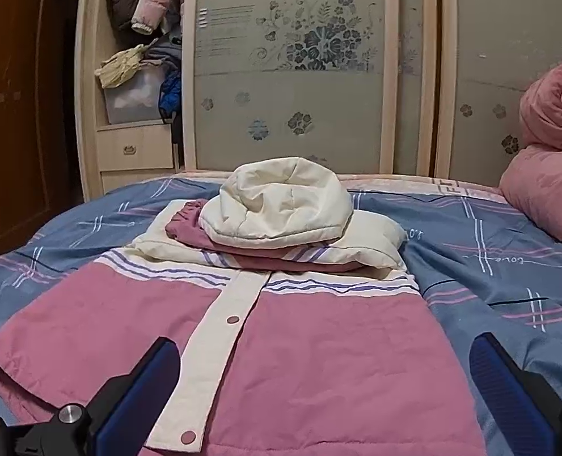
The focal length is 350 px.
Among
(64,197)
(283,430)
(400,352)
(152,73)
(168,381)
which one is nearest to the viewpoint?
(168,381)

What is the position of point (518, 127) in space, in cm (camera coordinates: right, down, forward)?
(92.3, -41.2, 110.5)

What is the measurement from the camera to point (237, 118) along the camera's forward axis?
1.304 meters

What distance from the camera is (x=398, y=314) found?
396mm

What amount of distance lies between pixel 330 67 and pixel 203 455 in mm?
1240

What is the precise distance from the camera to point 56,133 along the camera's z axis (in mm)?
2129

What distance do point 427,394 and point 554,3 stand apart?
1568 millimetres

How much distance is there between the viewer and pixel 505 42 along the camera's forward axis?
996mm

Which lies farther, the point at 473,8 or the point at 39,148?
the point at 39,148

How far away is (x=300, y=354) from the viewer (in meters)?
0.337

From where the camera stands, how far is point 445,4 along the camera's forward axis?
3.280 ft

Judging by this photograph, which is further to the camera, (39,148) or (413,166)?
(39,148)

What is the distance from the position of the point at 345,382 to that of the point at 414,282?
24.0 centimetres

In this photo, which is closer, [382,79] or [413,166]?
[382,79]

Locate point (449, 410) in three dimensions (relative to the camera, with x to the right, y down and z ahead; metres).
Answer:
(0.142, 0.159, 0.245)

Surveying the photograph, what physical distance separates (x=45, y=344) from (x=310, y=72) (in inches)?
46.56

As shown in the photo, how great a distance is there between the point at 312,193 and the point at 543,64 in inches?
47.38

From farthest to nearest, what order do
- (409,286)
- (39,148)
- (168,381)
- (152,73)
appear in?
1. (39,148)
2. (152,73)
3. (409,286)
4. (168,381)

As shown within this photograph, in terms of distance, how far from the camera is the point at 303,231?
1.710 feet

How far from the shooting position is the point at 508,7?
0.935 m

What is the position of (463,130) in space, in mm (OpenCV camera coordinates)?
(681, -383, 1161)

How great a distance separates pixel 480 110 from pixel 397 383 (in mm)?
1212

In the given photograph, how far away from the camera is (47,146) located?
80.46 inches
